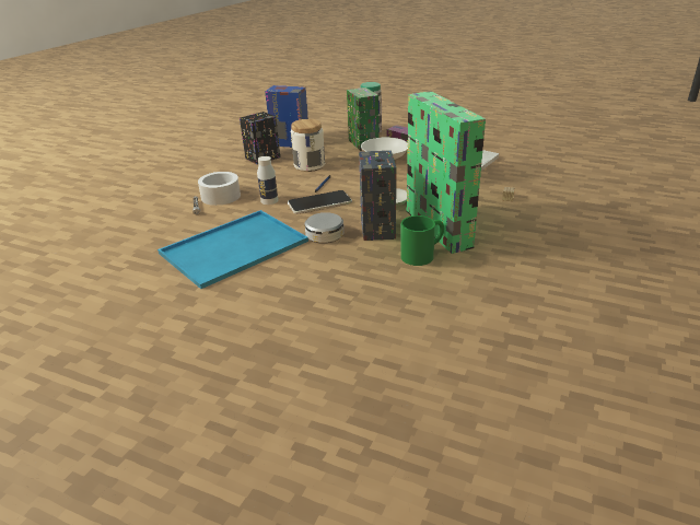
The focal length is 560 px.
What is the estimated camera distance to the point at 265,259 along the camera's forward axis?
45.49 inches

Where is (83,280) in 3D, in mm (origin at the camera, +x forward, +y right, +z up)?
(1120, -526, -36)

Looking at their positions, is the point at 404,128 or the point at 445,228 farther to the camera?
the point at 404,128

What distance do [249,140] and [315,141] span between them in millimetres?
206

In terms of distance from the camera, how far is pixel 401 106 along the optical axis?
2028 millimetres

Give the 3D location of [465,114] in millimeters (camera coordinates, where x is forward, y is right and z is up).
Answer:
(1043, 218, 278)

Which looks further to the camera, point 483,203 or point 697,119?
point 697,119

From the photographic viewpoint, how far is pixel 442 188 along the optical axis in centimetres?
112.2

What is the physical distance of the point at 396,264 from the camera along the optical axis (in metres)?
1.12

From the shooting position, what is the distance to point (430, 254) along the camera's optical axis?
111.3 centimetres

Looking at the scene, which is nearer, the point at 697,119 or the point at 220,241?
the point at 220,241

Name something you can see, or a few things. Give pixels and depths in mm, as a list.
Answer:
- box (444,166): 1093 mm
- tray (231,247): 1201 mm

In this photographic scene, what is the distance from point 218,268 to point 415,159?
47.7 cm

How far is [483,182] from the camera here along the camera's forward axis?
1445 millimetres

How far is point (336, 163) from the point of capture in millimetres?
1589

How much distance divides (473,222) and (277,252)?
0.41 metres

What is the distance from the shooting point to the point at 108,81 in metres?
2.48

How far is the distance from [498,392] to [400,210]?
23.86 inches
